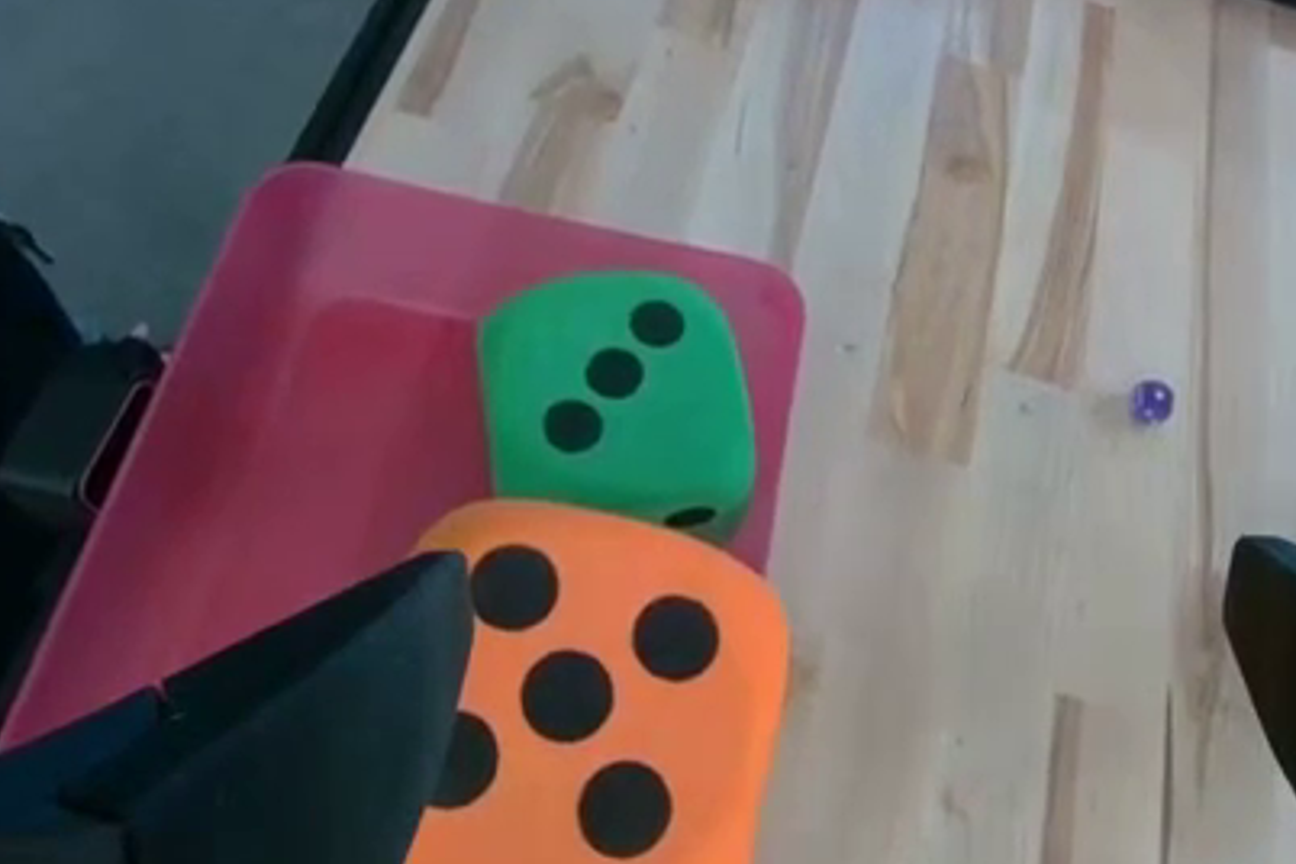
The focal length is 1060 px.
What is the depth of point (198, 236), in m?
1.26
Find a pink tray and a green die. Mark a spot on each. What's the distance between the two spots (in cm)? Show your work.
Pink tray: pixel (311, 449), depth ≈ 36.9 cm
Green die: pixel (610, 369), depth ≈ 31.3 cm
Difference across the image ≈ 11.7 cm
Depth difference = 36.9 - 31.3 = 5.6 cm
Total distance = √(difference across the image² + depth difference²) = √(11.7² + 5.6²) = 13.0 cm
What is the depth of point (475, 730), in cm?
19.0
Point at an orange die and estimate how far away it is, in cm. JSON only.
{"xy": [591, 820], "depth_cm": 18.8}
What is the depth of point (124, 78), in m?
1.34
